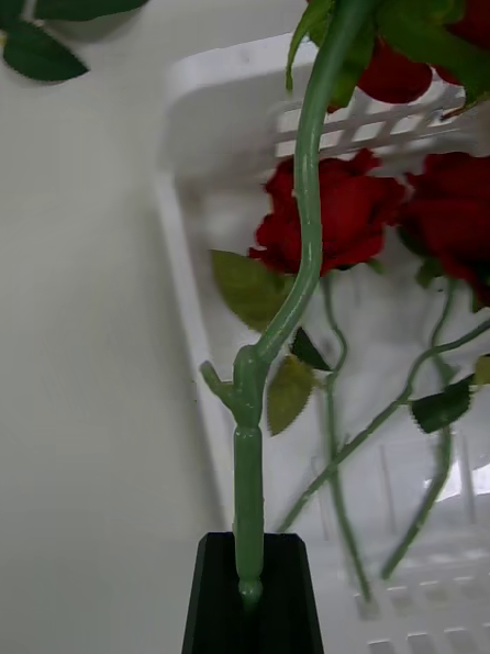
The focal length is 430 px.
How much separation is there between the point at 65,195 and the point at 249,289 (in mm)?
151

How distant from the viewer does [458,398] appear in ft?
0.78

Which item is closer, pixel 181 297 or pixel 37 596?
pixel 181 297

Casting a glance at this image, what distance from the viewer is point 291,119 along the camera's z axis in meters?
0.23

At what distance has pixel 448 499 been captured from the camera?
315mm

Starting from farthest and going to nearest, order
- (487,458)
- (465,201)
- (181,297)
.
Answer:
(487,458) → (181,297) → (465,201)

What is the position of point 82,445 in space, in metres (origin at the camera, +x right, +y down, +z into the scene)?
(-0.124, 0.091, 0.329)

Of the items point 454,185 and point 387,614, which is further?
point 387,614

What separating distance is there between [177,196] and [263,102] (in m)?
0.09

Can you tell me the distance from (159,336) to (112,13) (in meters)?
0.22

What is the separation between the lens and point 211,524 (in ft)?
1.09

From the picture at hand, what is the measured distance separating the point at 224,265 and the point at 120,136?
0.400ft

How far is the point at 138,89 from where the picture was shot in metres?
0.30

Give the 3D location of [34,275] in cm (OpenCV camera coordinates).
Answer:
(-15.4, -3.8, 31.5)

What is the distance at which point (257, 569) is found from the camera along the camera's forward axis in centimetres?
8.2

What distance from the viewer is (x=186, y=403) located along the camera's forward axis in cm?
32.3

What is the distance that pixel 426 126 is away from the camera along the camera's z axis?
0.879ft
